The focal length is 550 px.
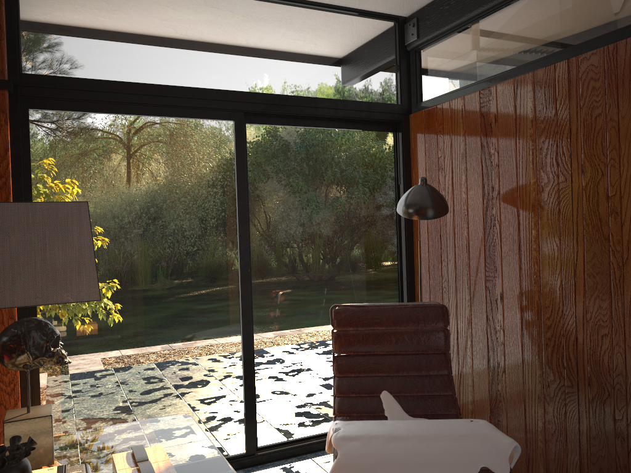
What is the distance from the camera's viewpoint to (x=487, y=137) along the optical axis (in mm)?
2816

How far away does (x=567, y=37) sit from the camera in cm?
240

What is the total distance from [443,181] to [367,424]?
1621 millimetres

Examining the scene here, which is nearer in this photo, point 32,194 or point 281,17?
point 32,194

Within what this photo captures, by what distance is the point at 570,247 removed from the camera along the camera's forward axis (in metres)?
2.38

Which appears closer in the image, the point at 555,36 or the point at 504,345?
the point at 555,36

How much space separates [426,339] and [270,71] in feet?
5.45

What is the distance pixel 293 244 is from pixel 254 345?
61 cm

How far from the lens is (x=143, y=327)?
273 cm

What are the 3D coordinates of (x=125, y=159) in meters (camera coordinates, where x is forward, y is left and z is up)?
(2.70, 0.94, 0.38)

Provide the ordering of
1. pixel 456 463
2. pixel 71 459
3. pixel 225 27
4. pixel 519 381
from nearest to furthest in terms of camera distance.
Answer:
1. pixel 71 459
2. pixel 456 463
3. pixel 519 381
4. pixel 225 27

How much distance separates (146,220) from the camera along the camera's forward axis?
8.98 feet

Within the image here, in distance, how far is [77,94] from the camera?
259 cm

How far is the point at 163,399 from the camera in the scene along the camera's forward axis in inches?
109

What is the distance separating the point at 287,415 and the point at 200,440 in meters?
1.50

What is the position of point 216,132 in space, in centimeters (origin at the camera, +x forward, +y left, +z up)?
(290, 52, 55)

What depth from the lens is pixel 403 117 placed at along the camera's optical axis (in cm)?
339

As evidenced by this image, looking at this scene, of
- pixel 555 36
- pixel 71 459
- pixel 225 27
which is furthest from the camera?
pixel 225 27

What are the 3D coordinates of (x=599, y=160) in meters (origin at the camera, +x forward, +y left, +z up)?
(2.24, -1.17, 0.31)

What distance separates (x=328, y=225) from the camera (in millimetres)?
3230

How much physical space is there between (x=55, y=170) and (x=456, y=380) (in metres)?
2.37

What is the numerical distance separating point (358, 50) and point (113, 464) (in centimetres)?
263

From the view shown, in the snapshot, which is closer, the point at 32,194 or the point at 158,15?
the point at 32,194
